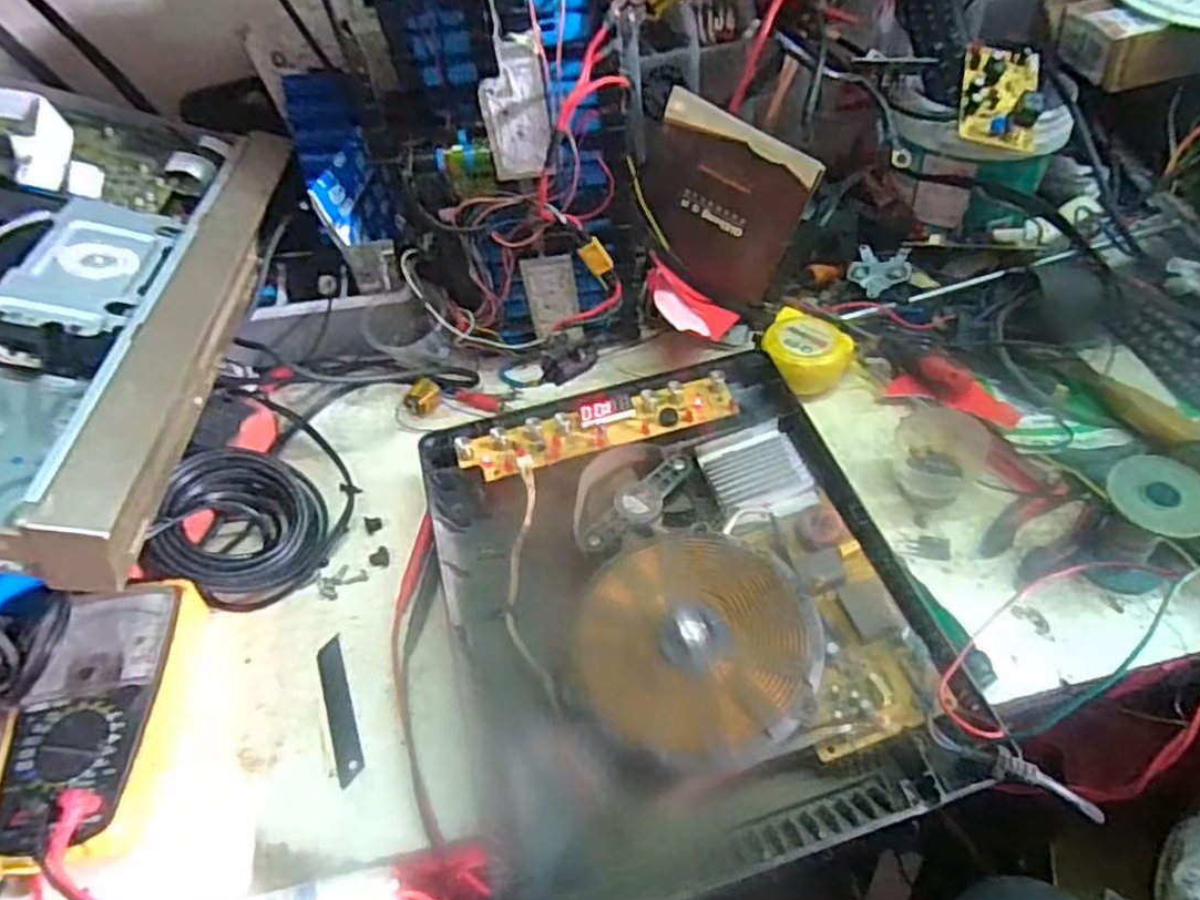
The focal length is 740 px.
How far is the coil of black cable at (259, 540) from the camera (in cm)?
51.8
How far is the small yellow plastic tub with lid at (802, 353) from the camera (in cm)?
60.5
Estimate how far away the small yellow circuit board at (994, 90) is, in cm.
57.1
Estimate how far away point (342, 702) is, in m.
0.464
